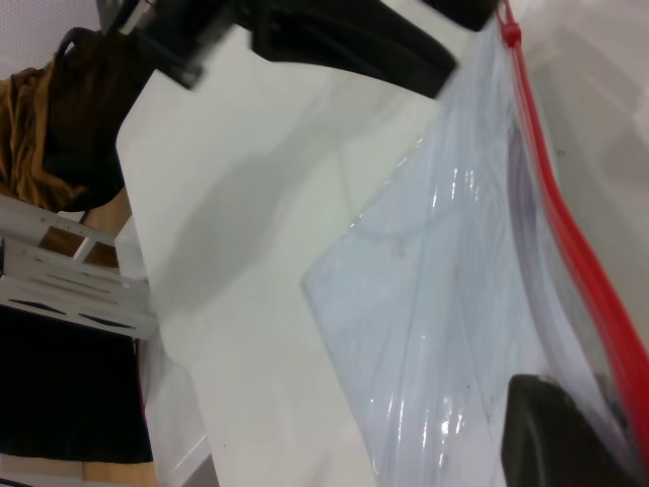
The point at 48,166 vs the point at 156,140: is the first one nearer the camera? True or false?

False.

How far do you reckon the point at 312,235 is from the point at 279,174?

The 3D distance between the point at 312,235 and the point at 279,174 comes to 8.5 cm.

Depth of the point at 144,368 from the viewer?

The point at 144,368 appears at a camera distance of 116.7 cm.

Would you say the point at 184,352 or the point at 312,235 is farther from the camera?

Between the point at 312,235 and the point at 184,352, the one that lies farther from the camera is the point at 184,352.

